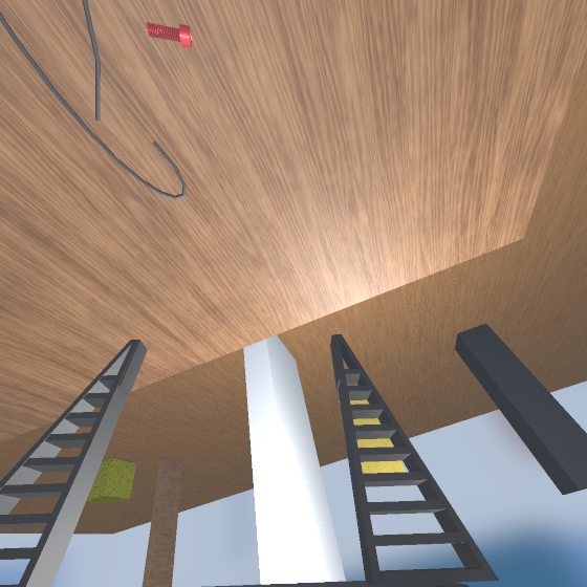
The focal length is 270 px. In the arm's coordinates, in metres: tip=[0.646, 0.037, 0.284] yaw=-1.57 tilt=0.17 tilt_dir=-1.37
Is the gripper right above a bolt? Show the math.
Bolt: at (171, 34)
Where the gripper would land: (228, 168)
Offset right in the image ≈ -0.025 m
Offset up in the image ≈ 0.097 m
Image right, in the arm's axes = (cos(yaw), sin(yaw)) = (cos(-1.57), sin(-1.57)) = (0.001, -1.000)
Image up, in the arm's axes = (-sin(yaw), cos(yaw)) = (1.000, 0.001)
Move = offset right · image right + offset up · image up = -0.025 · (0.001, -1.000) + 0.097 · (1.000, 0.001) = (0.097, 0.025) m
Goal = tip + move = (0.646, 0.037) + (0.097, 0.025) = (0.743, 0.062) m
Length of the move = √(0.097² + 0.025²) = 0.100 m
Lined up (within 0.02 m)? 0.100 ≥ 0.02, so no
